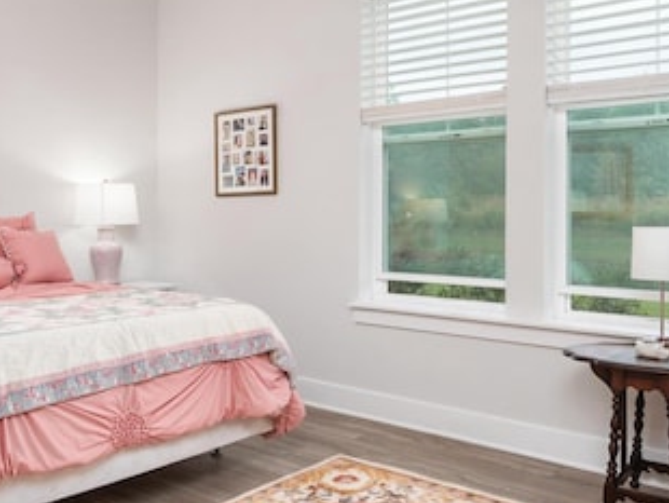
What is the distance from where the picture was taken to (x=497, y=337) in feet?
12.3

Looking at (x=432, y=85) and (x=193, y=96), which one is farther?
(x=193, y=96)

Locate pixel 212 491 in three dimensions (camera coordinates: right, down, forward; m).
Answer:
(-0.52, 1.01, 3.21)

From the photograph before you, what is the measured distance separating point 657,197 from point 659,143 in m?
0.24

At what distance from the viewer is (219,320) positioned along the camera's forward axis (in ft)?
10.8

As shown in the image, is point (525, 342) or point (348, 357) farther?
point (348, 357)

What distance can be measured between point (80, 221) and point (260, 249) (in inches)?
48.5

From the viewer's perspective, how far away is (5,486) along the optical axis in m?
2.58

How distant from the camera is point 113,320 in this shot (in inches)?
118

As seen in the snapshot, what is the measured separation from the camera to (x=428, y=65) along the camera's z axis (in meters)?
4.00

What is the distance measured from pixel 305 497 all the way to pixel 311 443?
744 millimetres

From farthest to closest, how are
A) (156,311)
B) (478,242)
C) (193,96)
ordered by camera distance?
(193,96) > (478,242) > (156,311)

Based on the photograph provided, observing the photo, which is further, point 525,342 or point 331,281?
point 331,281

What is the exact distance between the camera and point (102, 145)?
5.22m

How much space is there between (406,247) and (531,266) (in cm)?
87

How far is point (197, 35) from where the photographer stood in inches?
205

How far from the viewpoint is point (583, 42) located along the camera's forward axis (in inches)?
135

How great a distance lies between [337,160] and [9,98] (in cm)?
218

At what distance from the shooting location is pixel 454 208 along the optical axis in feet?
13.3

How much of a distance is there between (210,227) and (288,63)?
130 cm

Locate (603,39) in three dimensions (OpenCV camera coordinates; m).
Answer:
(1.23, -0.97, 3.36)

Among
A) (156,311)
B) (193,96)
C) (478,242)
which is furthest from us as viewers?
(193,96)

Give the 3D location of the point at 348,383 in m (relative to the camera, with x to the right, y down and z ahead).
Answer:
(0.08, 0.77, 4.44)
